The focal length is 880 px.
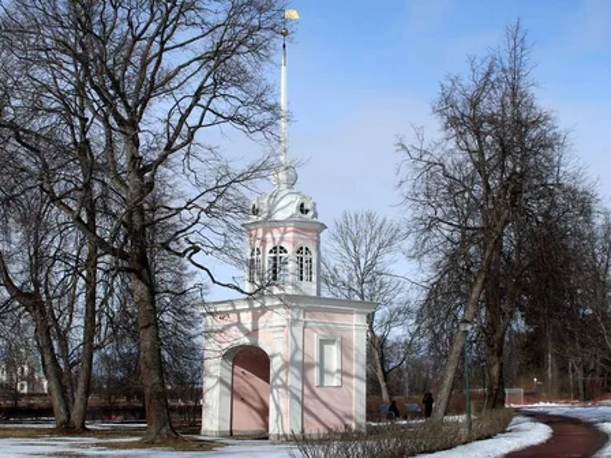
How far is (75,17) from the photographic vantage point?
64.7 feet

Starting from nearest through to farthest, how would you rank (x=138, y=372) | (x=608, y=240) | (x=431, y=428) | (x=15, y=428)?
1. (x=431, y=428)
2. (x=15, y=428)
3. (x=138, y=372)
4. (x=608, y=240)

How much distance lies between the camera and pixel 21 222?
23.3m

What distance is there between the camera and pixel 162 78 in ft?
71.2

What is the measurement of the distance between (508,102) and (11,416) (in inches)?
1103

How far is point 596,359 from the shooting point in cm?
6237

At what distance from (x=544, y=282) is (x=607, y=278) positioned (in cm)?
3459

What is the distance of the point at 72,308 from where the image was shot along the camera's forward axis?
81.1 feet

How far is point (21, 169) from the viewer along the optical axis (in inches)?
803

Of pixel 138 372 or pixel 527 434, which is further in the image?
pixel 138 372

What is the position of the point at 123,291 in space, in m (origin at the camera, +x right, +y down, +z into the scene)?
(-5.05, 1.72, 24.39)

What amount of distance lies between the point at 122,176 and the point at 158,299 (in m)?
10.5

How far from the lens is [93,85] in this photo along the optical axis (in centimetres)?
1971

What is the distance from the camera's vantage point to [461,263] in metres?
29.0

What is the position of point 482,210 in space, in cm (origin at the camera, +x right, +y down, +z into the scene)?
(545, -57, 2743)

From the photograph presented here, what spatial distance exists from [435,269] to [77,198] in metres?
12.3

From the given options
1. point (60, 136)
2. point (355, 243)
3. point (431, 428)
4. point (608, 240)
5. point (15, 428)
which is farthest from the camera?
point (608, 240)

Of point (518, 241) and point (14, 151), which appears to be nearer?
point (14, 151)

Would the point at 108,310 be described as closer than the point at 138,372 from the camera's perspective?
Yes

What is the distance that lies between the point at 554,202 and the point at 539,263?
1972 mm

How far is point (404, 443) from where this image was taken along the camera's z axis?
52.3ft

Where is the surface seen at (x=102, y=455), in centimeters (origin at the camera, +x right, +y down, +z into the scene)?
(-368, 412, 1594)

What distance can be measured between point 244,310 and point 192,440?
6.57m
